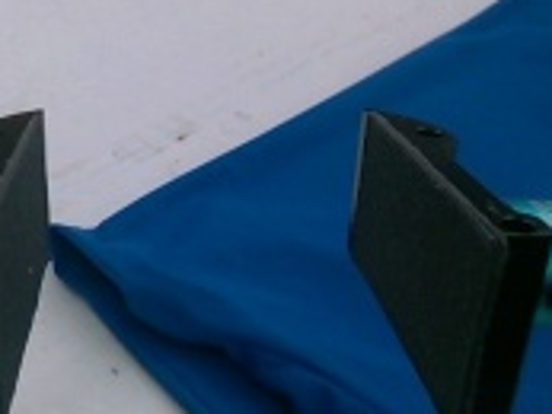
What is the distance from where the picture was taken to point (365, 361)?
0.210 m

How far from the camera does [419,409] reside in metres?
0.202

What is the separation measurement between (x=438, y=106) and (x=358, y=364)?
0.498 ft

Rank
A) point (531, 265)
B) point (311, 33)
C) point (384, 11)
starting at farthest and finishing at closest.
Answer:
point (384, 11) → point (311, 33) → point (531, 265)

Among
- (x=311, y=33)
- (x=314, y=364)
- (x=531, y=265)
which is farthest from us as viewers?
(x=311, y=33)

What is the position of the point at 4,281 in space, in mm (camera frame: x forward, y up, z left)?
(78, -9, 32)

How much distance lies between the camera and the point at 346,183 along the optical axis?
0.272 m

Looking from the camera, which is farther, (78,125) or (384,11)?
(384,11)

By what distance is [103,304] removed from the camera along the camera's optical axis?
21.3 cm

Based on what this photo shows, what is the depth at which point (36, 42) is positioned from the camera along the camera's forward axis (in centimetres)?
33.3

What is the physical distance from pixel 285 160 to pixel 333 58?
0.316 ft

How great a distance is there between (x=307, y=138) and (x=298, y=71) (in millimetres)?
62

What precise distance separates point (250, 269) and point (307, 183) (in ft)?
0.174

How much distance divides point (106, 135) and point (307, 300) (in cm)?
11.5

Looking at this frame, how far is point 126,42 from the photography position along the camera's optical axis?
0.343 metres

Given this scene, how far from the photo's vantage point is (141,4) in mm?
375

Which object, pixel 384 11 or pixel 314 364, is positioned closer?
pixel 314 364

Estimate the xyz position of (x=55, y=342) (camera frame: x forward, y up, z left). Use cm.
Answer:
(20.4, -4.1, 6.7)

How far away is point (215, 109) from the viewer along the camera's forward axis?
30.7 cm

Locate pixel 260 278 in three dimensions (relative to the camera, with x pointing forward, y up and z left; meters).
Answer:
(0.228, -0.023, 0.006)

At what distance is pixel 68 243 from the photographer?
219 mm

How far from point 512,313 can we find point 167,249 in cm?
15.9
